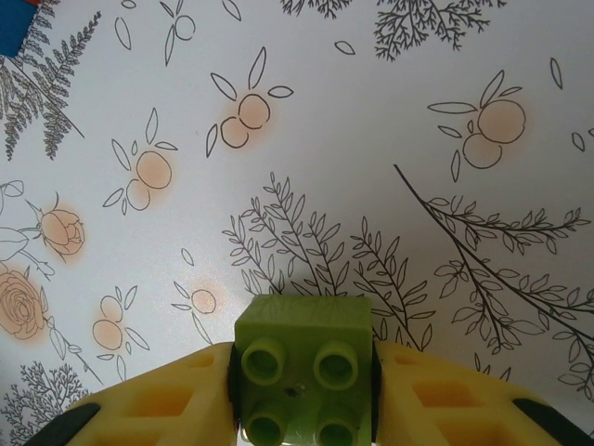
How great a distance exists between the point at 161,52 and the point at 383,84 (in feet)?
0.21

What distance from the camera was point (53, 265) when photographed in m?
0.13

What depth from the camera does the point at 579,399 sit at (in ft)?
0.28

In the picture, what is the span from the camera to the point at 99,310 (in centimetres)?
12.5

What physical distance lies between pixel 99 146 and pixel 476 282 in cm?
11.8

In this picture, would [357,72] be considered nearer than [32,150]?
Yes

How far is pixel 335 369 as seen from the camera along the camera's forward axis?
0.264 feet

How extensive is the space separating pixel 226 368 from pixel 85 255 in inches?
3.00

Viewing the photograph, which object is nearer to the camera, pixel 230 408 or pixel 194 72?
pixel 230 408

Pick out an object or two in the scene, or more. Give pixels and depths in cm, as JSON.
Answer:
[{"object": "light green lego brick", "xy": [302, 358], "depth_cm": 8.2}]

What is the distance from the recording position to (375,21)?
0.09 m

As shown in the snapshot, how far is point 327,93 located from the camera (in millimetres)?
93

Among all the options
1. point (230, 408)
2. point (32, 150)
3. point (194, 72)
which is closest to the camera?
point (230, 408)

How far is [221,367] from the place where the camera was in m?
0.08

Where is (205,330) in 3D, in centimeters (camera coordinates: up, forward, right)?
(-3.4, 11.4, -3.0)

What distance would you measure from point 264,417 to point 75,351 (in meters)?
0.09

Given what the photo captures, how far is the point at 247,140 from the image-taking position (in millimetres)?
101

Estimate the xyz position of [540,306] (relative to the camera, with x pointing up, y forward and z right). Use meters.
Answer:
(-0.020, 0.086, 0.058)
